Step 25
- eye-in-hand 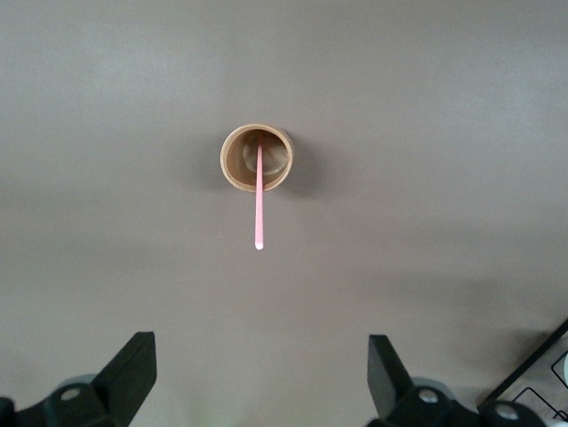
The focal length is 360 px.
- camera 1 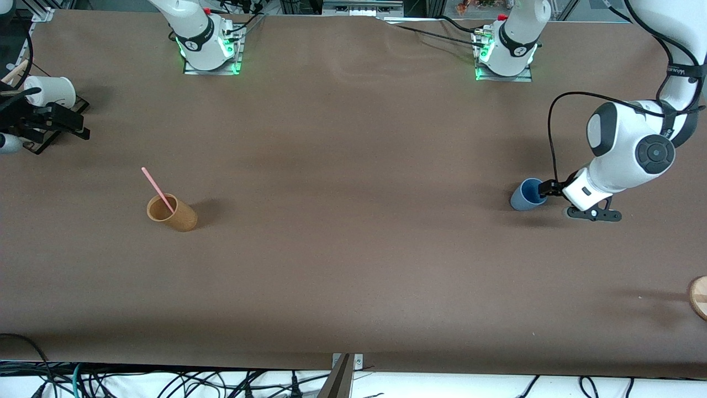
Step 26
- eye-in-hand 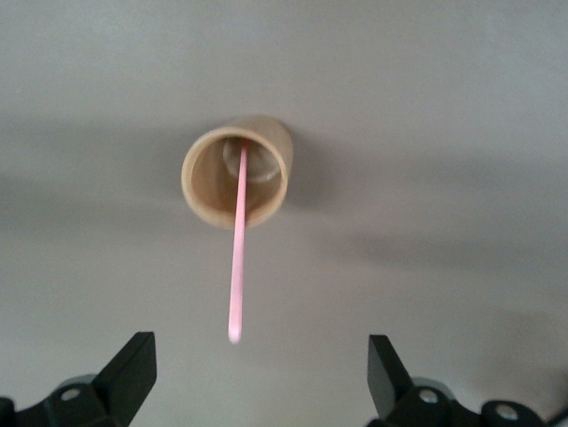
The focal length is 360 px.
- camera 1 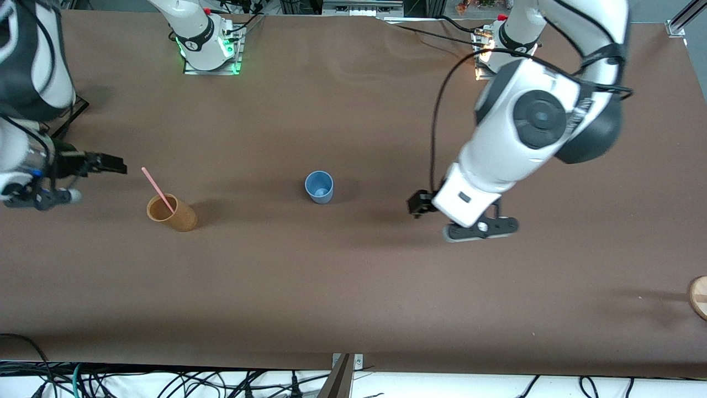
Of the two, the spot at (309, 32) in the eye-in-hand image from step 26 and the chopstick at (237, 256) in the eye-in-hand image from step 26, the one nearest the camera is the chopstick at (237, 256) in the eye-in-hand image from step 26.
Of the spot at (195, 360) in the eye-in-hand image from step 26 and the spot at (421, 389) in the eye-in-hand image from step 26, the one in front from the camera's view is the spot at (421, 389) in the eye-in-hand image from step 26.
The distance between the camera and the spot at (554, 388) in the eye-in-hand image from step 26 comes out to 48.0 cm.
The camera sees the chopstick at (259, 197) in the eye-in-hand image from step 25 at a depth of 41.8 cm.
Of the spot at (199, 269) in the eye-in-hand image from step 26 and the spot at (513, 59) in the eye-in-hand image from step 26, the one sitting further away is the spot at (199, 269) in the eye-in-hand image from step 26.
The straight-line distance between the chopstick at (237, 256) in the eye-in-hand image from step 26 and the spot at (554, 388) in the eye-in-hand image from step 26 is 49.7 cm.
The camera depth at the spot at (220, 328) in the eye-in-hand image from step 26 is 48.4 cm.
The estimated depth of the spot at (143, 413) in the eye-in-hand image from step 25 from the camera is 65.8 cm.
